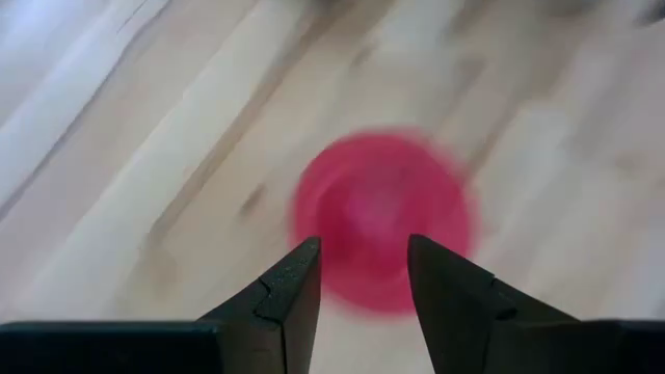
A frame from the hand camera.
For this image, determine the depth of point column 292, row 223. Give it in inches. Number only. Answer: 9.8
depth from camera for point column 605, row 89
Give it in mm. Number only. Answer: 276
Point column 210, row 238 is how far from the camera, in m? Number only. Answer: 0.245
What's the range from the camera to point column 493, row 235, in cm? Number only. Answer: 25.8
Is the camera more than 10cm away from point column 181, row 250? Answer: Yep.
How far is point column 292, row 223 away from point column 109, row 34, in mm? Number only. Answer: 201
